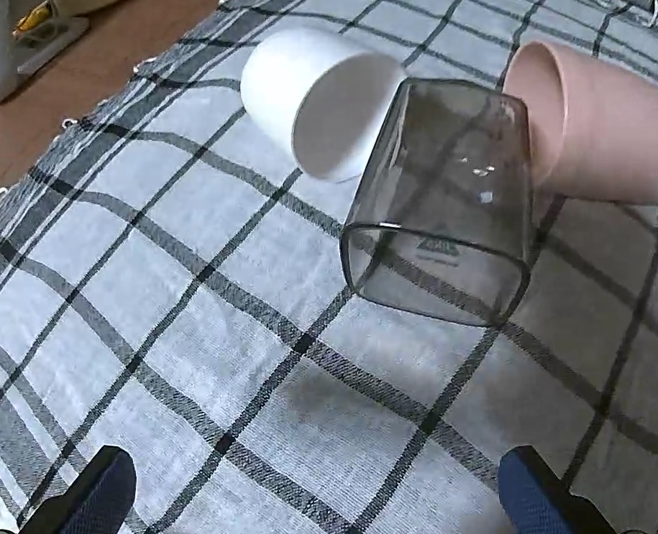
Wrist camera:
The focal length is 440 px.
Question: What's the depth of the pink cup in this frame? Not visible? Then just say skip.
Answer: It's roughly 151mm from the lens.

Question: Give the pixel coordinates of the checked cloth. Not visible? Then just say skip.
Answer: (x=178, y=340)

Question: Is the spot at pixel (x=211, y=151) or is the spot at pixel (x=470, y=342) the farther one from the camera?
Answer: The spot at pixel (x=211, y=151), I'd say.

Question: Where in the image can you see a white cup? Not visible? Then just say skip.
Answer: (x=322, y=103)

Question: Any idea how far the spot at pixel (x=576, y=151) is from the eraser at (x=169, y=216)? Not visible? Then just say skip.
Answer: skip

